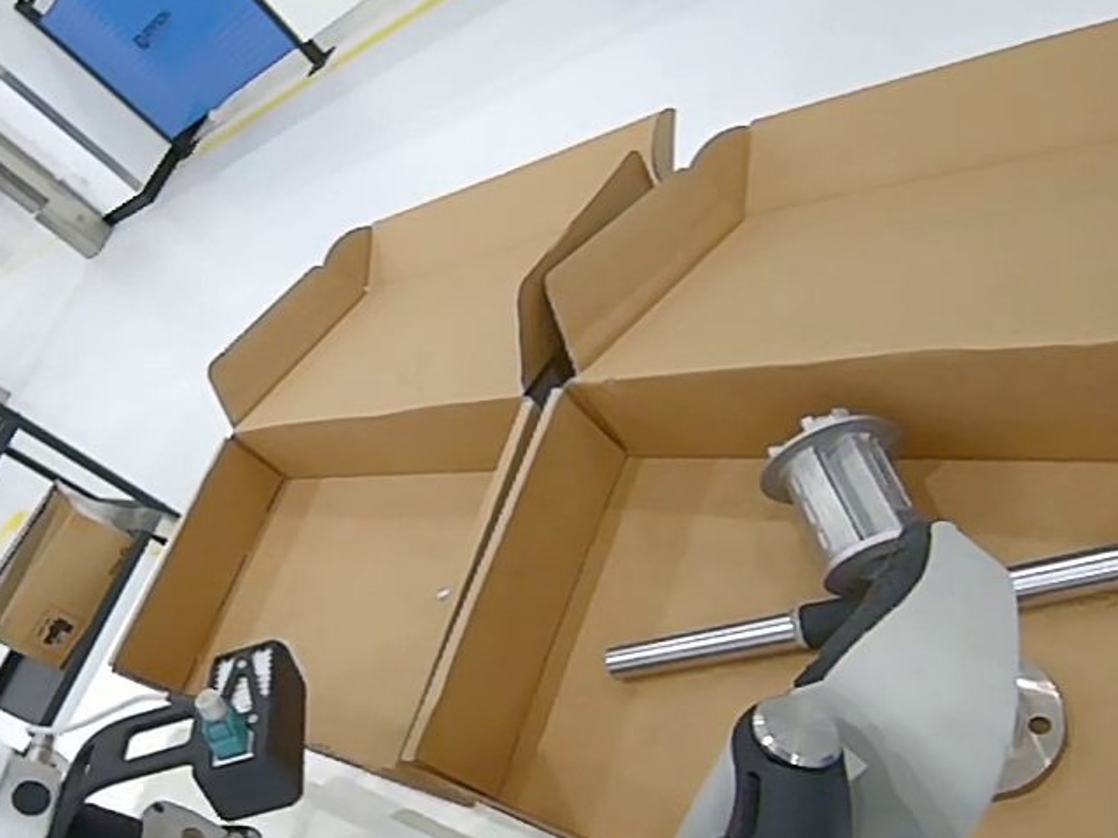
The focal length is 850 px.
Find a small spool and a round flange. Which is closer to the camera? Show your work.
Small spool: pixel (837, 476), depth ≈ 34.3 cm
Round flange: pixel (1038, 733), depth ≈ 28.6 cm
Depths: 28.6 < 34.3
Closer: round flange
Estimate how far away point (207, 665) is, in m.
0.639
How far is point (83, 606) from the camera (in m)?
1.473
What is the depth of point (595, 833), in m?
0.379
